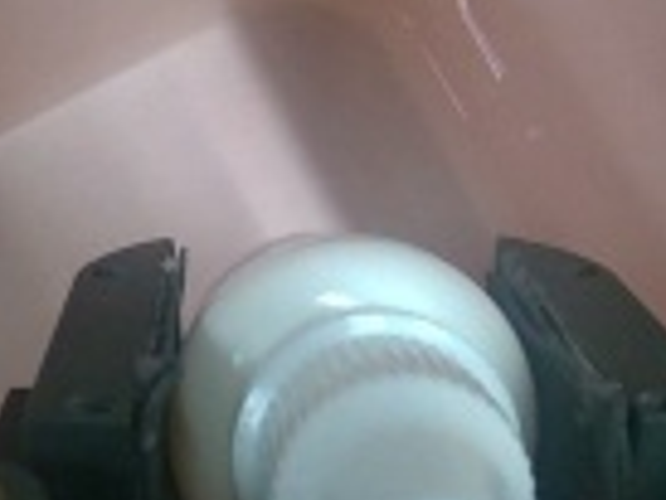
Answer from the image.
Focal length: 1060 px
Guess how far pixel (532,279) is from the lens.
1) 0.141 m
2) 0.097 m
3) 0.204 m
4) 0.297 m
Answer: 2
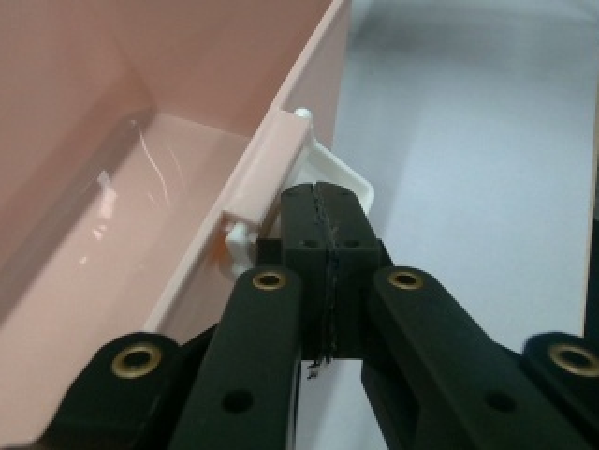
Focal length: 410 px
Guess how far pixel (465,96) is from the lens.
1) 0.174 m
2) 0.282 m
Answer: 2
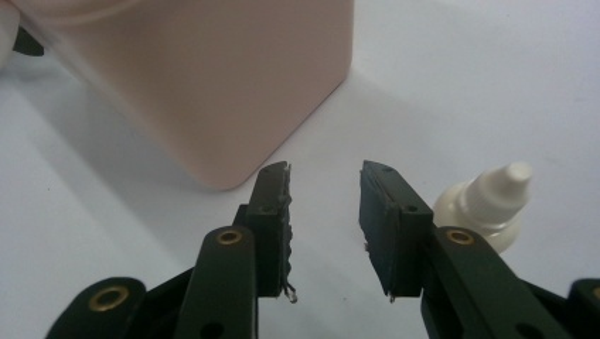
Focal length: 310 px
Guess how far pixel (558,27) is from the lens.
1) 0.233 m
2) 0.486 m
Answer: 1
